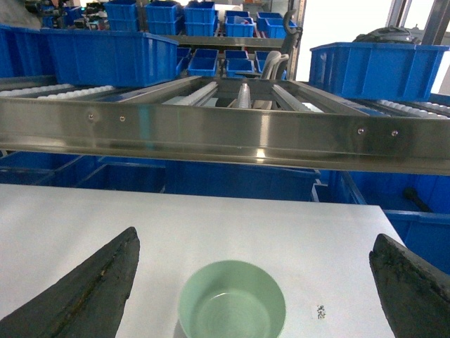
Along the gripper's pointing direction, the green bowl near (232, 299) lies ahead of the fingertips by 15 cm.
